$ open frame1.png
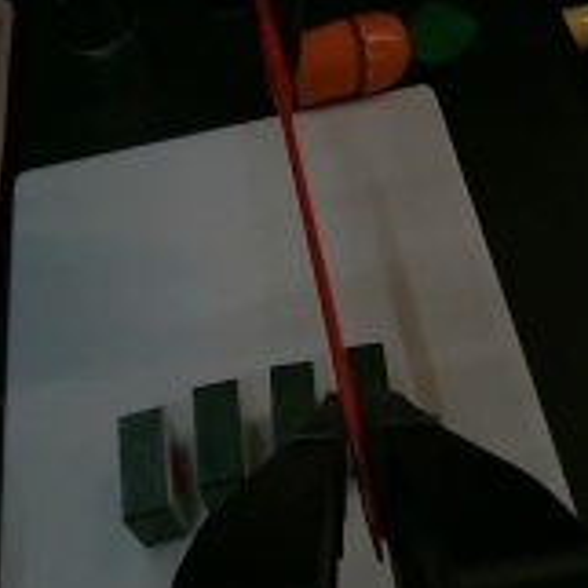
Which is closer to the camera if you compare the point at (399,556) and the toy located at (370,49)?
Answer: The point at (399,556)
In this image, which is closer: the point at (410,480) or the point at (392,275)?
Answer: The point at (410,480)
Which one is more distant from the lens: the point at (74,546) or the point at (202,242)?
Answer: The point at (202,242)
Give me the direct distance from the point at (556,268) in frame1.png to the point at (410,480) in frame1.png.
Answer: 24.3 cm
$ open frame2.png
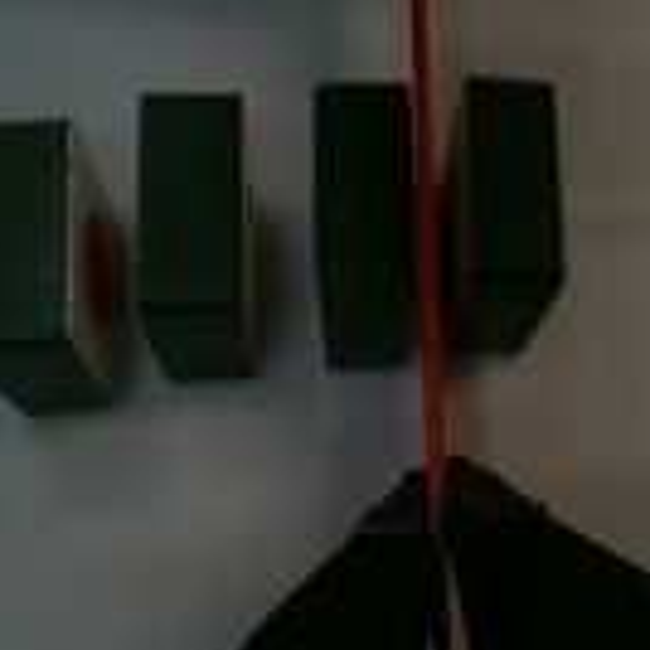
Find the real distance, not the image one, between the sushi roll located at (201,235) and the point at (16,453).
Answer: 6.1 cm
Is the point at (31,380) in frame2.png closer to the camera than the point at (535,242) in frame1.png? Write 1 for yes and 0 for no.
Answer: 1
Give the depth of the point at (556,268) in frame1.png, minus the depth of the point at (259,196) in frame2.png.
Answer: 11.4 cm
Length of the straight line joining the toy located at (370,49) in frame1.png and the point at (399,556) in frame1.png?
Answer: 27.4 cm
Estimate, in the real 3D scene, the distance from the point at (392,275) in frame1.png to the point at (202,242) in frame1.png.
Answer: 10.6 cm
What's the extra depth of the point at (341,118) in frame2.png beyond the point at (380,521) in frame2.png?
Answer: 3.2 cm
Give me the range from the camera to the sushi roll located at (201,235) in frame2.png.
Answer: 14.2 cm
